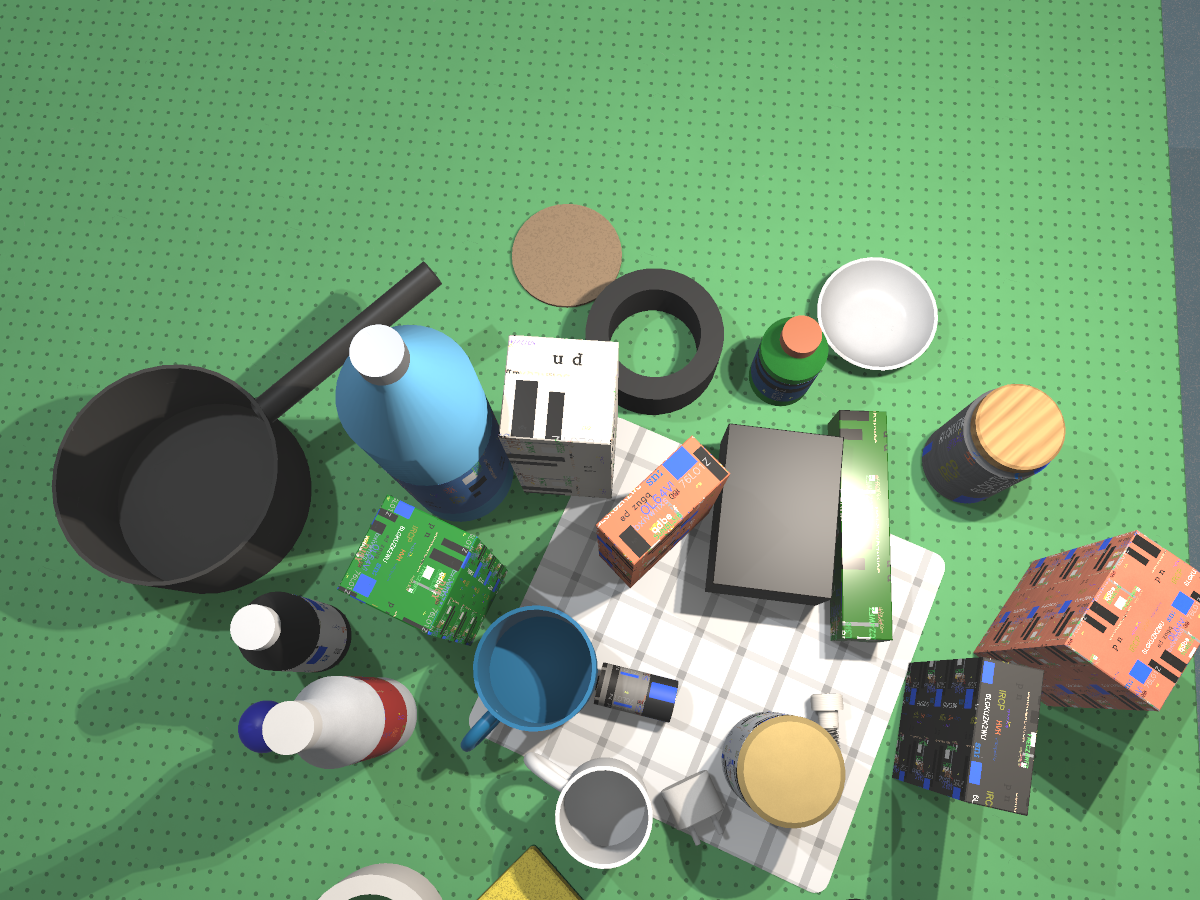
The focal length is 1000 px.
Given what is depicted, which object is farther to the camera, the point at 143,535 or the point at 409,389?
the point at 143,535

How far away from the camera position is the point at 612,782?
2.567 ft

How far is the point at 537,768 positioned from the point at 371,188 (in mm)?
528

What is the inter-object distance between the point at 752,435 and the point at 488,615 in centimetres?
25.9

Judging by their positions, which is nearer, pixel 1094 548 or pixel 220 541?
pixel 1094 548

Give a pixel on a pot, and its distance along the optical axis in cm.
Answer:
[199, 466], 84.6 cm

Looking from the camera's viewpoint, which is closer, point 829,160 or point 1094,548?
point 1094,548

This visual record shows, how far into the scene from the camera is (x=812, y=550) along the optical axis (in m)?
0.760

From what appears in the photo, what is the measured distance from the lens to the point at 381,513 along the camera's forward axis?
644 mm

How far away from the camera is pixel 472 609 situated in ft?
2.434

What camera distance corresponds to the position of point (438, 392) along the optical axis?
587mm

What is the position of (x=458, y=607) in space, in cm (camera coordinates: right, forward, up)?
(-9.7, 68.4, -10.8)

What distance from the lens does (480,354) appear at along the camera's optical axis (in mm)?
870

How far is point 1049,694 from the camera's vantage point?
76.3cm

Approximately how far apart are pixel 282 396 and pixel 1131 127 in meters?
0.782

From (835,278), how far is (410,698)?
0.495m

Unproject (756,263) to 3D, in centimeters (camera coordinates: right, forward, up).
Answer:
(13.8, 88.5, 16.5)

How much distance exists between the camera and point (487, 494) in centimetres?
78.0
